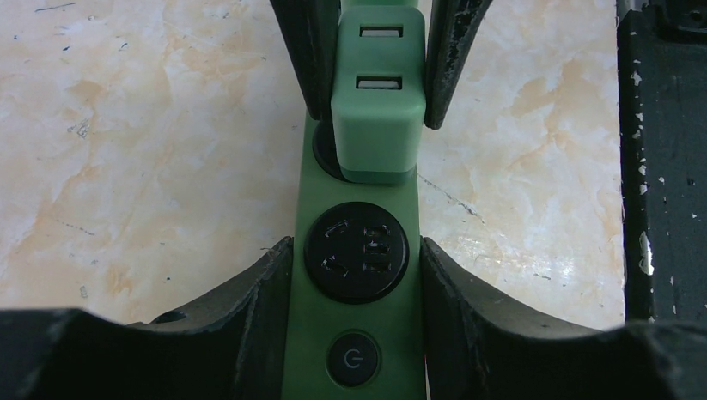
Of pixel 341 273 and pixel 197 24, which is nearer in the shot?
pixel 341 273

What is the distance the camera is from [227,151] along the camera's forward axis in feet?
0.600

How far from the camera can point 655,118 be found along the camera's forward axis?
0.581 feet

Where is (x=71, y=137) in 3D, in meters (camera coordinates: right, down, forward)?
(-0.146, -0.032, 0.191)

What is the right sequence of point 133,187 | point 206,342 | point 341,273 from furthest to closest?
point 133,187 > point 341,273 > point 206,342

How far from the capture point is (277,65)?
0.203 meters

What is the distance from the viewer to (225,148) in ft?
0.602

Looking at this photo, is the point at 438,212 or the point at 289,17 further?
the point at 438,212

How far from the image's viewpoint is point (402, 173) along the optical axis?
0.417ft

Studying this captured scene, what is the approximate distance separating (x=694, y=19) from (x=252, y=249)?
0.256 meters

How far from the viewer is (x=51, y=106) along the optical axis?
0.199m

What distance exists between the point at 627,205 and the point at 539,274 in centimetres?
5.4

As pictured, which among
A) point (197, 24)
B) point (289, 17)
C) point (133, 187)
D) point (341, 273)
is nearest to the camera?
point (289, 17)

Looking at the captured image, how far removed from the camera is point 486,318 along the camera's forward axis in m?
0.072

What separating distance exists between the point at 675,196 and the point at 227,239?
0.200 m

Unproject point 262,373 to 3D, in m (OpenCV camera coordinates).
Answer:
(-0.021, 0.041, 0.087)

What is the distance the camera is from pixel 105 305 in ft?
0.513

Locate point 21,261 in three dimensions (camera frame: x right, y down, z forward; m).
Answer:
(-0.148, 0.027, 0.165)

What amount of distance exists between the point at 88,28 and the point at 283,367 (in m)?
0.233

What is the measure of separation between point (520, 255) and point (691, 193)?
8.3cm

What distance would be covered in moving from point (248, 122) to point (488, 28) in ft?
0.467

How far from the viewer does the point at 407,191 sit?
0.448ft
